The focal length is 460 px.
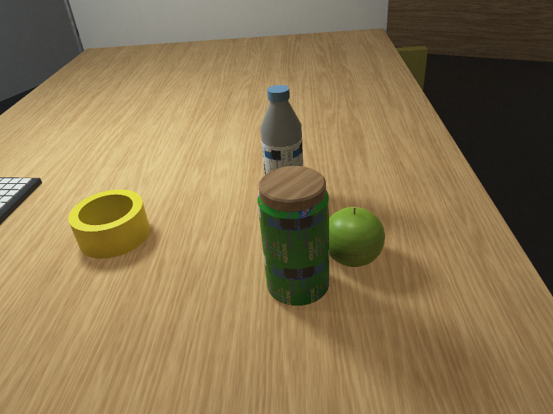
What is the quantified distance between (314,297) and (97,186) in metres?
0.467

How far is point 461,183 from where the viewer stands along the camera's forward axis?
2.365 feet

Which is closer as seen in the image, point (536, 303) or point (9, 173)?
point (536, 303)

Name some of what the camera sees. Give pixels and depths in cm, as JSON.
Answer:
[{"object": "jar", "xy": [295, 234], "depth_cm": 46.6}]

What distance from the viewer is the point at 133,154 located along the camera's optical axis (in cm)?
88.6

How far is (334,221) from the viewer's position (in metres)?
0.557

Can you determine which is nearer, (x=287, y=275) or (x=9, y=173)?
(x=287, y=275)

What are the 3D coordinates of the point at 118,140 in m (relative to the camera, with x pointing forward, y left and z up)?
(0.944, 0.330, 0.140)

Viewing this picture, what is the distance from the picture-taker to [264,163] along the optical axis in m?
0.667

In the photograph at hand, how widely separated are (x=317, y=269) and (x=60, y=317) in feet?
1.031

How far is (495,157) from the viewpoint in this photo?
79.16 inches

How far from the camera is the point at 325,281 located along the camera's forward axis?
1.730 feet

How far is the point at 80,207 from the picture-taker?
0.652 meters

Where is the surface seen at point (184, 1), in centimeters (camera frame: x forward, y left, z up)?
(148.0, 29.9, 67.2)

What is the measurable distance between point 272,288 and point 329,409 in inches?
5.91

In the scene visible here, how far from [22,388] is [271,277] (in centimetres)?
28.3

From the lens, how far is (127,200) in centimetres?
67.2
